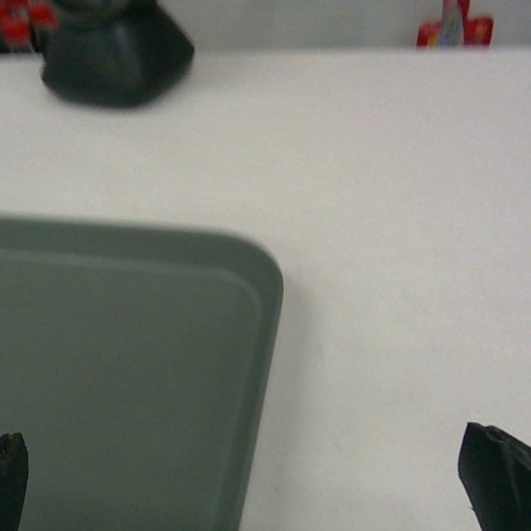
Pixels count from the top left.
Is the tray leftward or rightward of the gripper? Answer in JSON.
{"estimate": "left"}
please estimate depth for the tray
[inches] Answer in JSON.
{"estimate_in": 8.6}
